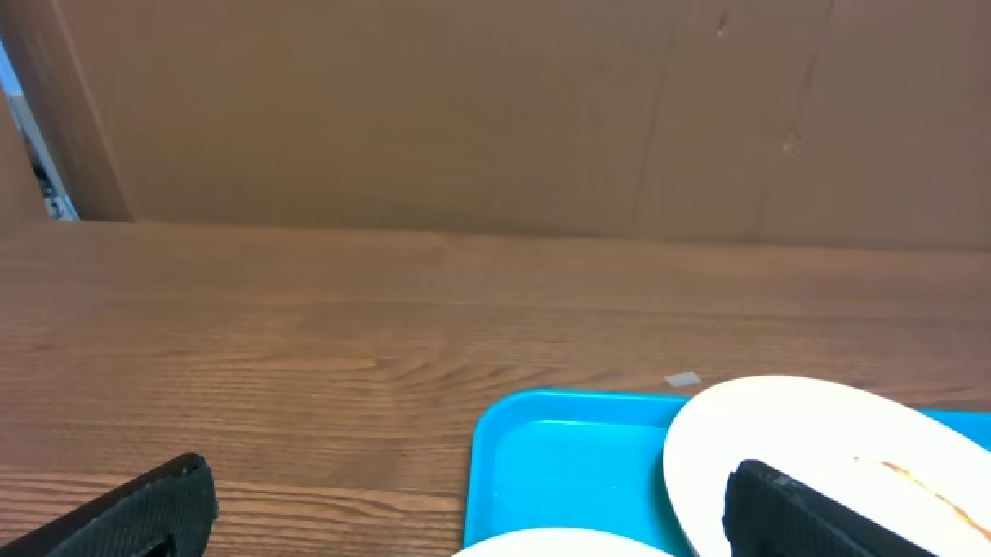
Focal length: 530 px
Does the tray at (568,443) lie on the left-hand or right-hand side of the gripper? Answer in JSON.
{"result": "right"}
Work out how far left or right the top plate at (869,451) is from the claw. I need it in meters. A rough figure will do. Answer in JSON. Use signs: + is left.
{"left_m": -0.23}
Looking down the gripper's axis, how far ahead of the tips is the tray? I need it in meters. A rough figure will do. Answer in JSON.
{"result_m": 0.19}
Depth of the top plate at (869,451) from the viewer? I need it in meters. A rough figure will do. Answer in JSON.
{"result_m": 0.31}
